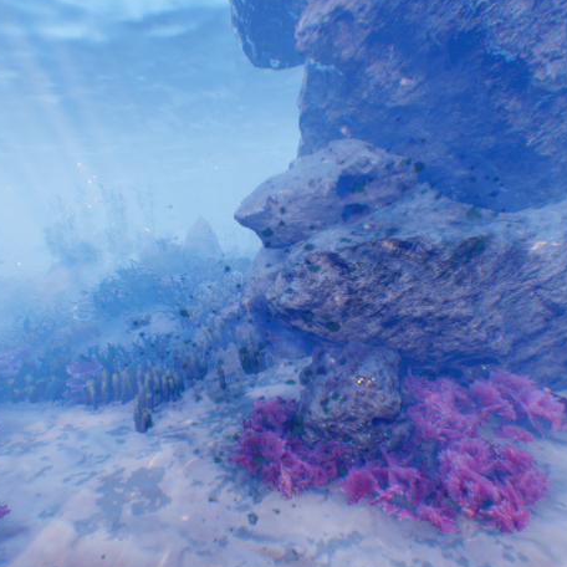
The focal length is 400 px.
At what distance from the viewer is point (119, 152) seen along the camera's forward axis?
40616 mm

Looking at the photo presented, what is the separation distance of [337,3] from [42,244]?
6706cm

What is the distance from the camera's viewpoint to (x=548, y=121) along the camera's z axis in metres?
8.03

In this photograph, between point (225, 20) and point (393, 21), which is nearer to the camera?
point (393, 21)

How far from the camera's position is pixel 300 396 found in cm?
807

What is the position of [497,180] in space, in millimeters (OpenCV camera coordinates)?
(4830, -2349, 9671)

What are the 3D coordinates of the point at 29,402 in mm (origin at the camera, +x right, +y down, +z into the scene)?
(-6181, 2878, 9044)

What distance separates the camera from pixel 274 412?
24.1 feet

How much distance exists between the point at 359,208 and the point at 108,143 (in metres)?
34.6

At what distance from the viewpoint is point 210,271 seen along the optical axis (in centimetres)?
1712

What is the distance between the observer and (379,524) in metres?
5.47

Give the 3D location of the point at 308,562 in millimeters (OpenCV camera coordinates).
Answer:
(285, 3433, 4966)

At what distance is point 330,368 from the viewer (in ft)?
23.0

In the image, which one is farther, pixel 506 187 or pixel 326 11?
pixel 506 187

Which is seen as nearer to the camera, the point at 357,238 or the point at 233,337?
the point at 357,238

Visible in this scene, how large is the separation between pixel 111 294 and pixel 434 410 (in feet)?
39.5

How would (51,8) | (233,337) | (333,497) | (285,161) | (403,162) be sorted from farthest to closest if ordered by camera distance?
(285,161)
(51,8)
(233,337)
(403,162)
(333,497)

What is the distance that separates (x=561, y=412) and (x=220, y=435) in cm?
599

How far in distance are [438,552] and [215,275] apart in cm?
1334

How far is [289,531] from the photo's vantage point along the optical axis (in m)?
5.35

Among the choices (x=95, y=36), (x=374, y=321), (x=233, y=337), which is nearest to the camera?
(x=374, y=321)

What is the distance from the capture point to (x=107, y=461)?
6493mm

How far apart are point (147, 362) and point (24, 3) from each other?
14465 millimetres
